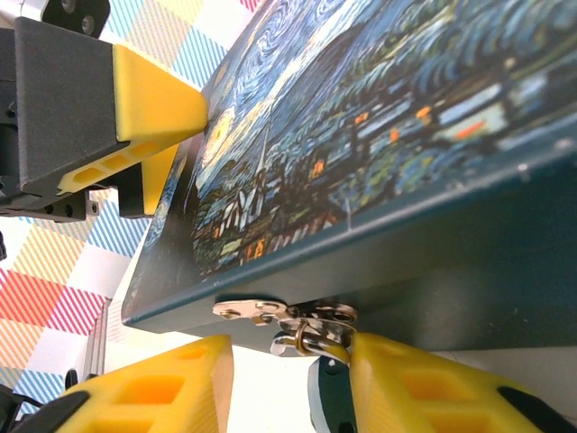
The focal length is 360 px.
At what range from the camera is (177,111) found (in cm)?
13.4

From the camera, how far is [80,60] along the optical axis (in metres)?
0.119

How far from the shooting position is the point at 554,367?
0.267ft

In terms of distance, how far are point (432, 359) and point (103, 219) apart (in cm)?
67.8

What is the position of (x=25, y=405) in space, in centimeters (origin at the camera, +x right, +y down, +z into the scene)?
(-29.4, 21.3, 40.0)

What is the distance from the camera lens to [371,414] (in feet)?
0.239

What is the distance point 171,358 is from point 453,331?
6.4 cm

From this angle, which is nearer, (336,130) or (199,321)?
(336,130)

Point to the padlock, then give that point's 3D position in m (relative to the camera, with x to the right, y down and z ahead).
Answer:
(326, 408), at (0.012, 0.053, 0.099)

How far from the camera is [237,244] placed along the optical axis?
7.2cm

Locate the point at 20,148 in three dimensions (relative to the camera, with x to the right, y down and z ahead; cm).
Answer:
(-8.7, -2.3, 11.6)

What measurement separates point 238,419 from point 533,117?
0.599ft

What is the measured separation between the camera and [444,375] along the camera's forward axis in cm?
7.0

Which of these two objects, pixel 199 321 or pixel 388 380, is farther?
pixel 199 321

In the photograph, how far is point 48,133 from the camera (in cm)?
11.6

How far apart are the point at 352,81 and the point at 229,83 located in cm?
8.3

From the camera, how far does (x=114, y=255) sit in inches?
26.31
